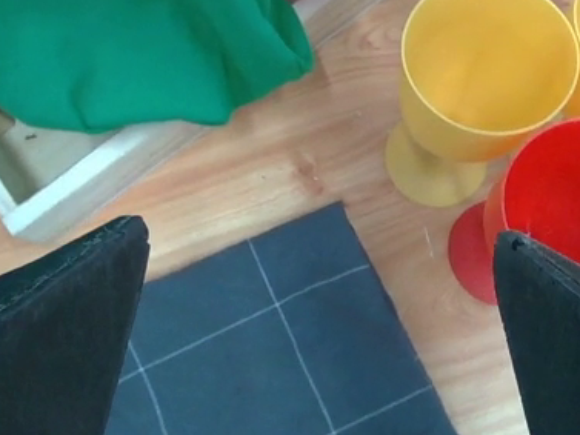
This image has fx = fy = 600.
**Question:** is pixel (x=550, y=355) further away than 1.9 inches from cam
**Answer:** yes

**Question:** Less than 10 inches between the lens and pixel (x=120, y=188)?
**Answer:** no

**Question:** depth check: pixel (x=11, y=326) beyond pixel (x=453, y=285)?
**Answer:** no

